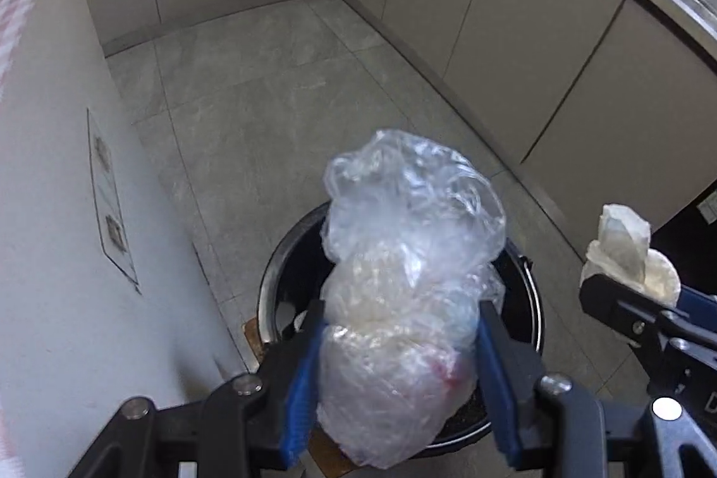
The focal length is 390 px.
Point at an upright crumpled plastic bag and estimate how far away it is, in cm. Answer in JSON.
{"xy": [410, 262], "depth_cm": 9.6}
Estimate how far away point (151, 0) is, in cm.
121.6
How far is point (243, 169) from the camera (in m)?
1.118
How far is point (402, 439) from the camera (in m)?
0.088
